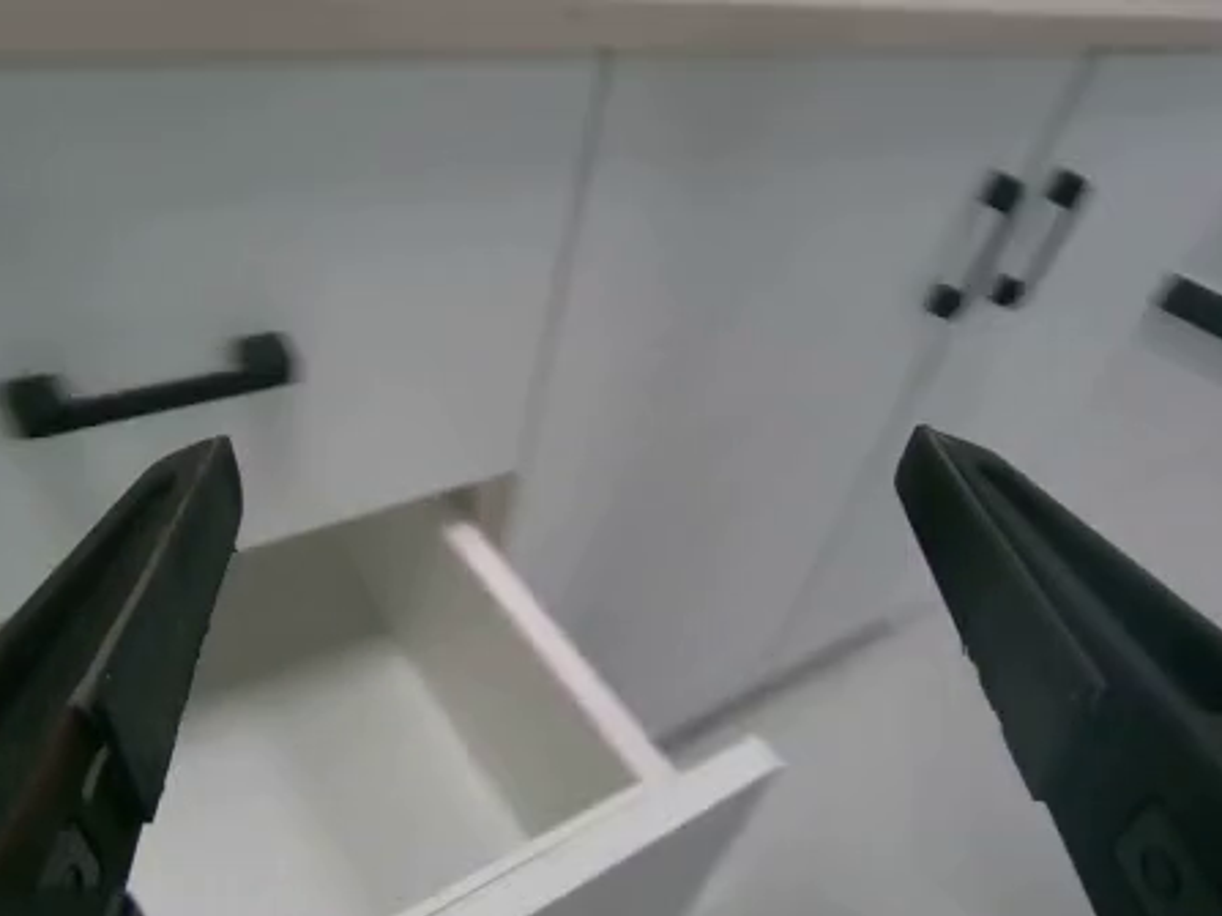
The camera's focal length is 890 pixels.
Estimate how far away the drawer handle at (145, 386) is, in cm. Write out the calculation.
Physical size ≈ 9.8 cm
Edges: (5, 411), (293, 360)
Size in the image = √((293 - 5)² + (411 - 360)²) = 292 px
Depth = focal length · physical size / size in the image = 890 · 9.8 / 292 = 29.9 cm
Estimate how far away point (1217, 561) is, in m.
1.684
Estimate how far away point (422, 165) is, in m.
0.331
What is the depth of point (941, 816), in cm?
105.4
